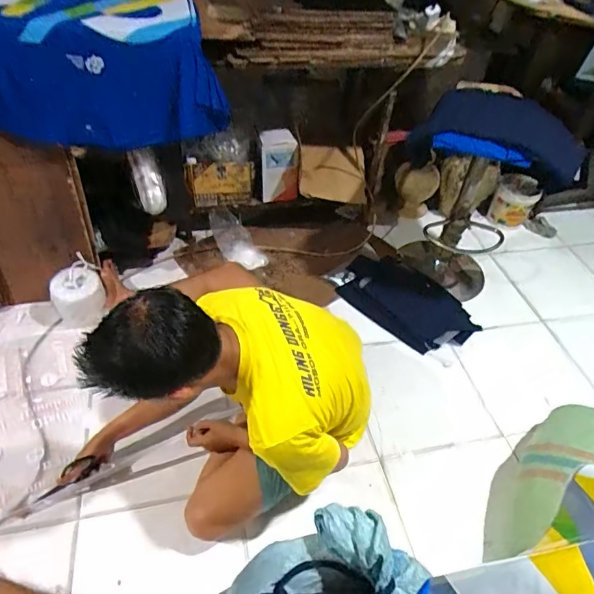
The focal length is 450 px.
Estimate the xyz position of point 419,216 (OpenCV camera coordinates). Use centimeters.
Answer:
(59.9, -39.6, 219.8)

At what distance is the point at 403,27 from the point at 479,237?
2.591ft

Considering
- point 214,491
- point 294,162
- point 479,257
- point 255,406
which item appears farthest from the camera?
point 479,257

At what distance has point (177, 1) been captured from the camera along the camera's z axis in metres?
1.32

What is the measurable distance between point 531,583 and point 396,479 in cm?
77.9

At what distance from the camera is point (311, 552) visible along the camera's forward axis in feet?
1.92

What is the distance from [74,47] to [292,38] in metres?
0.61

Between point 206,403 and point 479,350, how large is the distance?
0.97 m

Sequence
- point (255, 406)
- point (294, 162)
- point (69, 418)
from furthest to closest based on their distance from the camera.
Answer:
point (294, 162) > point (69, 418) > point (255, 406)

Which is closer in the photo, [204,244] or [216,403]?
[216,403]

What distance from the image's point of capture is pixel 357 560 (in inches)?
21.83

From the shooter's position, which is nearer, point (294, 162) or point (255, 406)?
point (255, 406)

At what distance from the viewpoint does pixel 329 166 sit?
188.0 centimetres

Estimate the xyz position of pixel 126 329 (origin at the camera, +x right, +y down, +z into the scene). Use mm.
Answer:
(-277, 53, 728)

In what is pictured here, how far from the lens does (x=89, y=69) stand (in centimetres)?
123.1

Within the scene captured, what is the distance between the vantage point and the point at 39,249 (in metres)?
1.51

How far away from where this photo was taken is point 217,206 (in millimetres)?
1887

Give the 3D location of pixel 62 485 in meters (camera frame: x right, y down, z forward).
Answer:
(-0.602, 0.485, 1.154)

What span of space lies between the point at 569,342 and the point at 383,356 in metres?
0.78

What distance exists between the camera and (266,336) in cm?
92.1

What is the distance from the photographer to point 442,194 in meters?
2.09

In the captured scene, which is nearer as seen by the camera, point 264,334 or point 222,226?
point 264,334

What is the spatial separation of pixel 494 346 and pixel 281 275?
2.771 feet
